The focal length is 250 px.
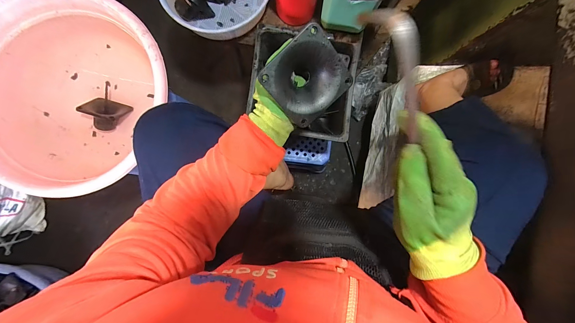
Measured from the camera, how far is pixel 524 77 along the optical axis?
656 millimetres

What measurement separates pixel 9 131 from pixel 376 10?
866 mm

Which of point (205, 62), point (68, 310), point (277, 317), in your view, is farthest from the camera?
point (205, 62)

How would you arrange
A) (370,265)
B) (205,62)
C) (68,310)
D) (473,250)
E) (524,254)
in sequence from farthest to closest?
1. (205,62)
2. (524,254)
3. (370,265)
4. (473,250)
5. (68,310)

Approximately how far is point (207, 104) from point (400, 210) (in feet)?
3.479

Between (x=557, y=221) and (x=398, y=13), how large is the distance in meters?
0.478

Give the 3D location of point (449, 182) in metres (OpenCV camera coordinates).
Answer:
(0.125, 0.016, 0.192)

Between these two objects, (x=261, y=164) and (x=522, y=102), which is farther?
(x=522, y=102)

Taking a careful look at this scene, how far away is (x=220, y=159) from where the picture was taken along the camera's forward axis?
31.9 centimetres

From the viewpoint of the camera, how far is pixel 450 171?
0.627ft

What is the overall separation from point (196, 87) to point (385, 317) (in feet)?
3.597

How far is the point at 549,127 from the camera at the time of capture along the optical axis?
386 millimetres

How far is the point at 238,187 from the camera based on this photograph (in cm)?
32.6

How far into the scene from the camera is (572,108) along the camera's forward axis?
14.16 inches

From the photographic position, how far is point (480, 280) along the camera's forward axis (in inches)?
9.08

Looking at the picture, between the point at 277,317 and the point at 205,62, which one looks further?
the point at 205,62

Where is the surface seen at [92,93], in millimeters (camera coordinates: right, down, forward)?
(-479, -168, 611)

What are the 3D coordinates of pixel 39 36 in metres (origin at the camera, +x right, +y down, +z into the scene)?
(-0.565, -0.284, 0.565)

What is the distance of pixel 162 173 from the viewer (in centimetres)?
38.9

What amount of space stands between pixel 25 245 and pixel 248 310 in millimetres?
1362

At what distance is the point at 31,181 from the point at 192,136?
37.7 centimetres

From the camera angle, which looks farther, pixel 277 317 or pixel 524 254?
pixel 524 254

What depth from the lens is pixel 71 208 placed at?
42.49 inches
